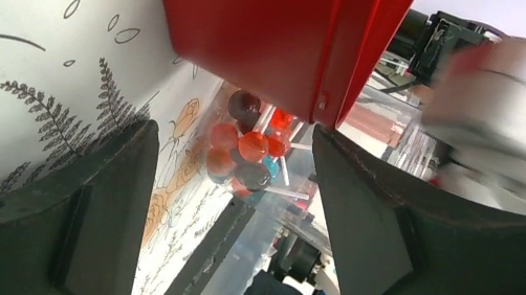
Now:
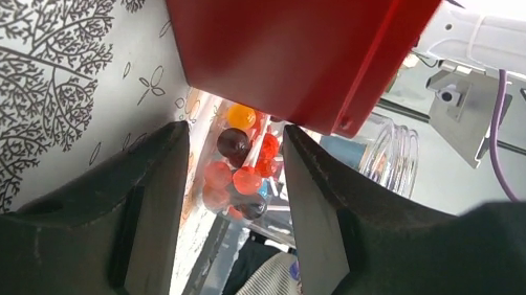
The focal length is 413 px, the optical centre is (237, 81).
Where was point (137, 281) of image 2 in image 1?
on the gripper
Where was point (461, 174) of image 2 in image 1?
hidden
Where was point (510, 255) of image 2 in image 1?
on the gripper
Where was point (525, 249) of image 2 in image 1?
on the gripper
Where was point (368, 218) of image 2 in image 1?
on the gripper
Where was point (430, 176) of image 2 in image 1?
hidden
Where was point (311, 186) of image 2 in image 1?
on the gripper
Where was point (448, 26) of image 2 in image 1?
hidden
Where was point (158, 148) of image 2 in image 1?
on the gripper
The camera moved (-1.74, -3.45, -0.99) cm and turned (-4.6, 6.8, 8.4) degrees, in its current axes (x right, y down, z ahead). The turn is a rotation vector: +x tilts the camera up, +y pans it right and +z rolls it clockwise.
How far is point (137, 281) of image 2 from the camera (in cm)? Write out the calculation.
Same point in image 1: it moves with the camera, so can't triangulate
Depth by eye ≈ 7.8 cm
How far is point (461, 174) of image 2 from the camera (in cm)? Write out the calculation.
Same point in image 1: hidden, so can't triangulate
Depth by eye ≈ 285.3 cm
